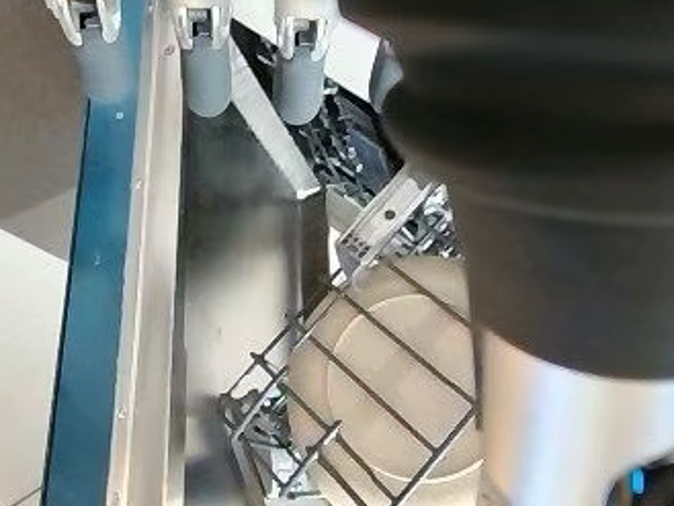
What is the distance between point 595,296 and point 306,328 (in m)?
0.377

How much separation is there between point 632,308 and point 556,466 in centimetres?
3.3

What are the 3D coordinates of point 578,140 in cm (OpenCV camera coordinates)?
(2.0, -1.0, 5.8)

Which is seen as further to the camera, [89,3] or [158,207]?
[158,207]

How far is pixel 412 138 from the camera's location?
0.233ft

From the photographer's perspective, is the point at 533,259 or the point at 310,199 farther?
the point at 310,199

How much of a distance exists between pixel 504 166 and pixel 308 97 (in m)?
0.127

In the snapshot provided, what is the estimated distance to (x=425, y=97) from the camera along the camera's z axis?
0.068 metres

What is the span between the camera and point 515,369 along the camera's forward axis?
81mm

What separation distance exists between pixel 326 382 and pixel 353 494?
2.73 inches

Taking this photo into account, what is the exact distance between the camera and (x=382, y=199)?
0.437 metres

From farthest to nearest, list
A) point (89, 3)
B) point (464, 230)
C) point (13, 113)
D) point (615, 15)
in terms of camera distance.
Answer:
1. point (13, 113)
2. point (89, 3)
3. point (464, 230)
4. point (615, 15)

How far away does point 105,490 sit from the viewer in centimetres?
37.5

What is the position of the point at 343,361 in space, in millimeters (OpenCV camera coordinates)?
(2, 70, 420)

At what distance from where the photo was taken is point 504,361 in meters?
0.081

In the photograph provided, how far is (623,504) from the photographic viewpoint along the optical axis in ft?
0.302

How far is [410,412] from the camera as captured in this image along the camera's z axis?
1.319ft
